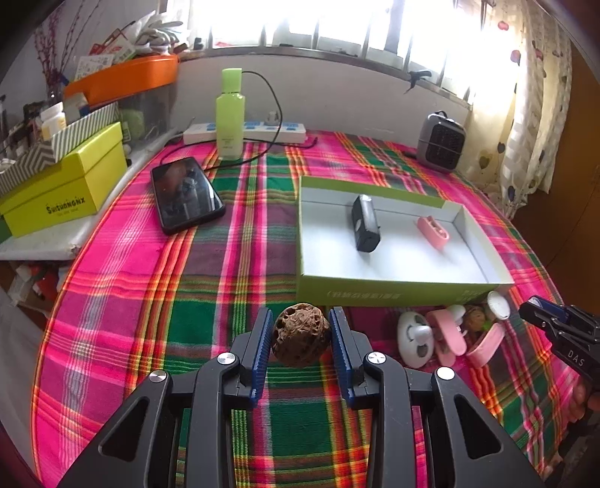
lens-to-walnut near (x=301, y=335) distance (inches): 3.9
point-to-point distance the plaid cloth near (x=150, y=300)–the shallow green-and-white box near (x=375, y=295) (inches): 7.2
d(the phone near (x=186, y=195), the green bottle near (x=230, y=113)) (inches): 6.0
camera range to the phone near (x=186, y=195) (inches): 9.7
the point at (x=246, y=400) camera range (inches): 2.5
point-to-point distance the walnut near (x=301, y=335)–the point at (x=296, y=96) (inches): 24.6
